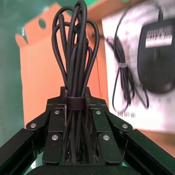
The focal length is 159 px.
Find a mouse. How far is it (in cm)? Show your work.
Pixel: (161, 54)
Edge pixels: (162, 20), (162, 93)
Size in pixels = 93 - 20 = 73 px
Real size ~ 10.3 cm
Depth = focal length * real size / size in pixels = 159 * 10.3 / 73 = 22.4 cm
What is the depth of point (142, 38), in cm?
24.2
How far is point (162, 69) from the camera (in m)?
0.221
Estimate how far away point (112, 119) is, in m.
0.116
